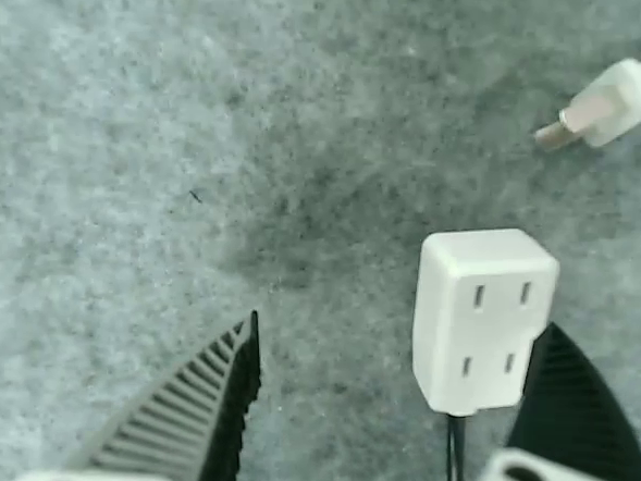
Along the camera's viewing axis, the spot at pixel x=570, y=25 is 12.7 centimetres out.
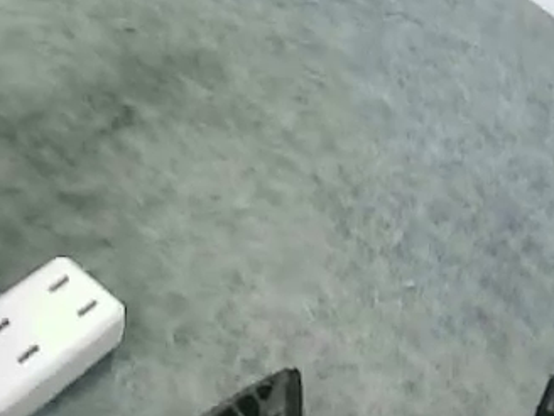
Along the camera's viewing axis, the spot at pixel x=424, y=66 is 37.2 centimetres out.
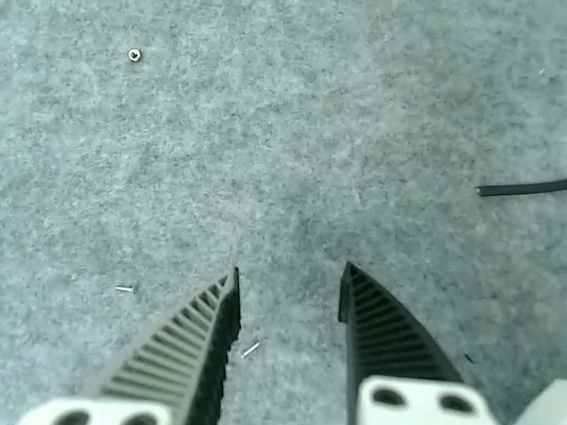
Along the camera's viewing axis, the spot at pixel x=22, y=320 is 17.4 centimetres out.
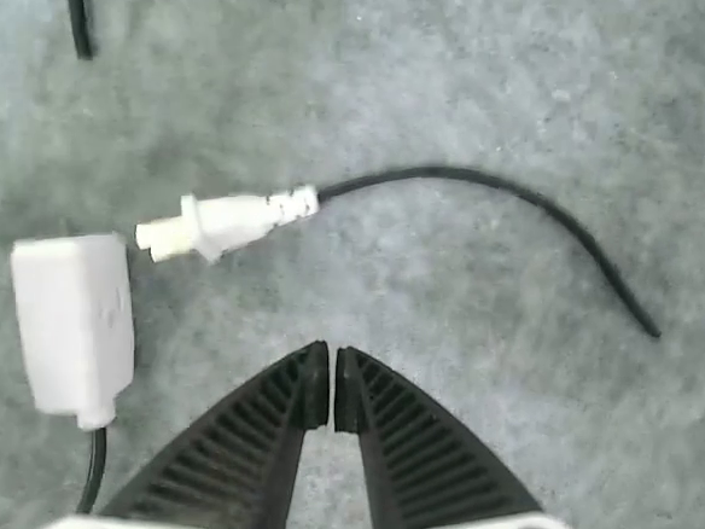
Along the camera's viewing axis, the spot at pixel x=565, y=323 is 17.2 centimetres out.
